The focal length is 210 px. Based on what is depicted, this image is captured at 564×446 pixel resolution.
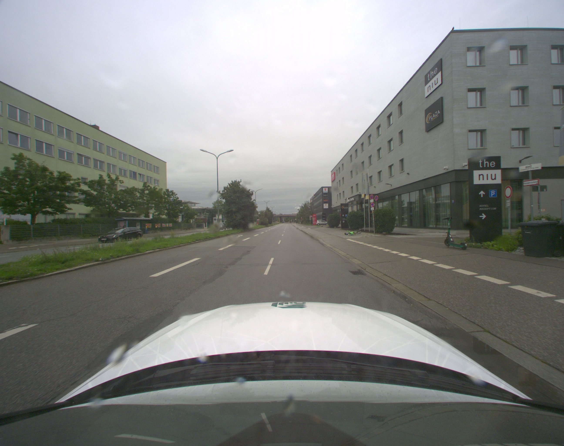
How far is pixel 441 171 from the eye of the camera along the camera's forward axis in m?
17.6

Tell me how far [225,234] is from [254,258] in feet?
52.7

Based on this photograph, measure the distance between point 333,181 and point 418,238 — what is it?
48.4 meters

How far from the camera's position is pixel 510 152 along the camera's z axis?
16.0 meters

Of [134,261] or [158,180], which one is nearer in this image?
[134,261]

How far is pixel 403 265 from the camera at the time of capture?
6.50m

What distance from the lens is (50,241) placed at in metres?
21.8

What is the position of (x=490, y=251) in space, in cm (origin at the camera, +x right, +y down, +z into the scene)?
(698, 99, 718)

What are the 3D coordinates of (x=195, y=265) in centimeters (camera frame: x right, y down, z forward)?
(-329, 157, 769)

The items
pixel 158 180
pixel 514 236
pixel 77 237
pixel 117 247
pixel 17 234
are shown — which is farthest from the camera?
pixel 158 180

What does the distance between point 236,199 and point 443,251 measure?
29.1 m

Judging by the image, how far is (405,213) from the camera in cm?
2389

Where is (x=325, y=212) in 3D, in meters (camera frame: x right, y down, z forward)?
(12.86, -3.08, 68.86)

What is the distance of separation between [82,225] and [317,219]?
5959 cm

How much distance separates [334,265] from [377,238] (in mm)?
8035

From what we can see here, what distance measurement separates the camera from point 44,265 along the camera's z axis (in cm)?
708

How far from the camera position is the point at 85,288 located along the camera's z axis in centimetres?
506

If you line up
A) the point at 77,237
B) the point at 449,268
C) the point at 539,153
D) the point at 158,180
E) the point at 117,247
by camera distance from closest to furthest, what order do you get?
the point at 449,268 → the point at 117,247 → the point at 539,153 → the point at 77,237 → the point at 158,180

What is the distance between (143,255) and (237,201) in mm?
23354

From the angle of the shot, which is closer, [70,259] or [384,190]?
[70,259]

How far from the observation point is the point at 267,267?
7.23 m

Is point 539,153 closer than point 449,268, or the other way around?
point 449,268

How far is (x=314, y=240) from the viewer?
17.1 meters
